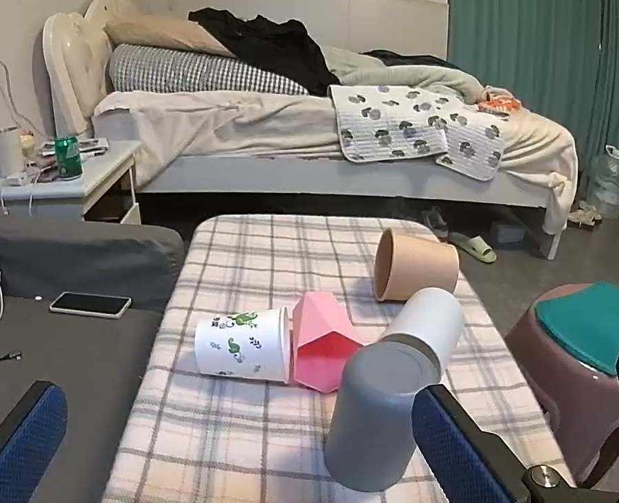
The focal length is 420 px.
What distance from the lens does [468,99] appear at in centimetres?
179.0

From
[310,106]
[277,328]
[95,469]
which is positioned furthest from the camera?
[310,106]

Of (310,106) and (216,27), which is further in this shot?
(216,27)

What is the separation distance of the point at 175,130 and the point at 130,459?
1.310 meters

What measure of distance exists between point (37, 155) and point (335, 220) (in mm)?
1002

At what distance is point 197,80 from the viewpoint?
4.910 ft

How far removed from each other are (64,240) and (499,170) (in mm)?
1505

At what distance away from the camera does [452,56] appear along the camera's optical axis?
9.030ft

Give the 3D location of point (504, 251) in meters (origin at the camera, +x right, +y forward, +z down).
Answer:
(0.909, 1.814, -0.008)

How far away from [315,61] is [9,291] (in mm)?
1421

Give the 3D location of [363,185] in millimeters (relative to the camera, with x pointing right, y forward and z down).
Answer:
(203, 1538, -242)

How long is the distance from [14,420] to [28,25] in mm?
1576

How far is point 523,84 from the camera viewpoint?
2.857m

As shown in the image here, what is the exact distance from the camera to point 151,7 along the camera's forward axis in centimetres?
238.8

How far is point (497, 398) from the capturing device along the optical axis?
1.244 ft

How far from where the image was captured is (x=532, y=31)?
2.660 m

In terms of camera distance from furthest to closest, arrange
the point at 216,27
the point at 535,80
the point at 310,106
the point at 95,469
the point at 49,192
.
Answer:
the point at 535,80
the point at 216,27
the point at 310,106
the point at 49,192
the point at 95,469

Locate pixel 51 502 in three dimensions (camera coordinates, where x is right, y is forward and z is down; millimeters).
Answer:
(-319, 400, 328)

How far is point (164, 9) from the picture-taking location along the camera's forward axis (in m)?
2.413

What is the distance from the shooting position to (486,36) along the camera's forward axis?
2.685 m

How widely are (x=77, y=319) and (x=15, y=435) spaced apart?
77.0 centimetres

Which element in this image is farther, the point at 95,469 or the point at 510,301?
the point at 510,301

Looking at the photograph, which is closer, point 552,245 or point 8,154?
point 8,154
